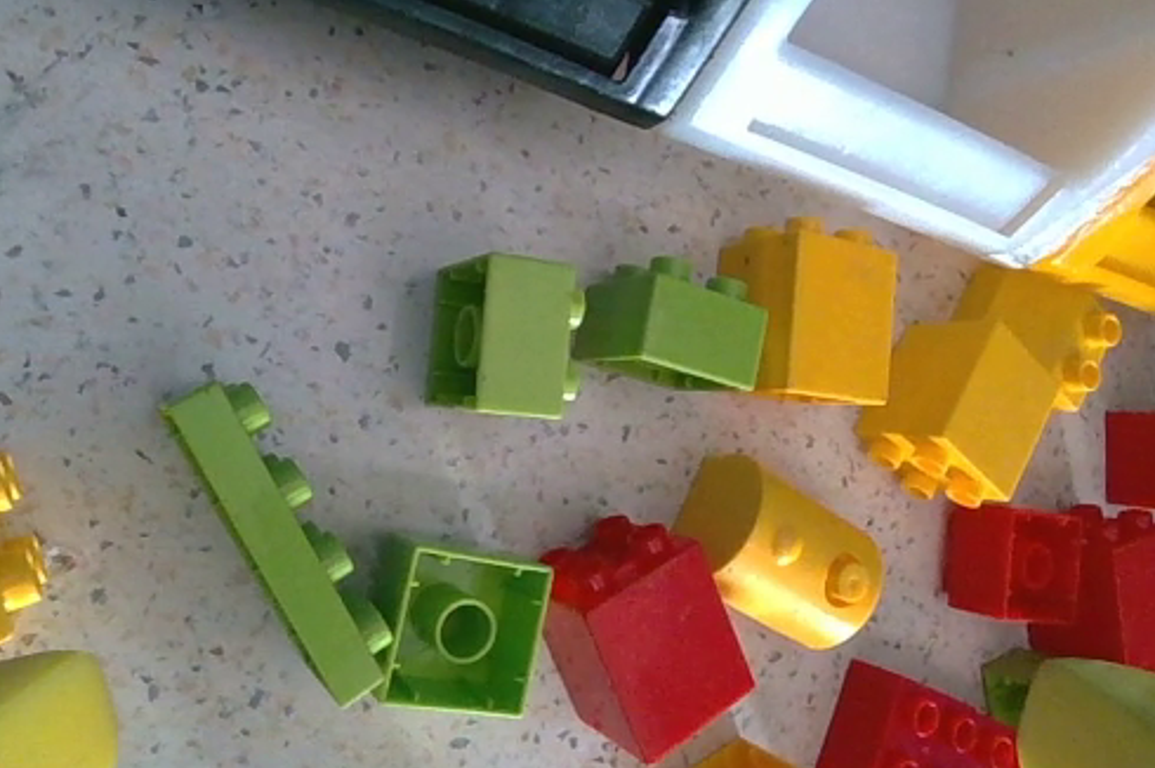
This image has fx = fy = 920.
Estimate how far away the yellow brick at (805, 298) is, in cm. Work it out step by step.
Real span ≈ 4.4 cm
Endpoints: (799, 397), (811, 219)
Span in the image = √((811 − 799)² + (397 − 219)²) = 178 px
Depth = focal length × real span ÷ span in the image = 920 × 4.4 ÷ 178 = 22.7 cm
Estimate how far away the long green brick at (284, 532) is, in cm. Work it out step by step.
Real span ≈ 6.3 cm
Endpoints: (201, 387), (373, 687)
Span in the image = √((373 − 201)² + (687 − 387)²) = 346 px
Depth = focal length × real span ÷ span in the image = 920 × 6.3 ÷ 346 = 16.8 cm
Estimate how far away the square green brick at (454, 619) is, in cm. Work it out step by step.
Real span ≈ 3.2 cm
Endpoints: (437, 708), (468, 551)
Span in the image = √((468 − 437)² + (708 − 551)²) = 160 px
Depth = focal length × real span ÷ span in the image = 920 × 3.2 ÷ 160 = 18.4 cm
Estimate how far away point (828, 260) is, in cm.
21.8
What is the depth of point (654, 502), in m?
0.232
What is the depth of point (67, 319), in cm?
17.5
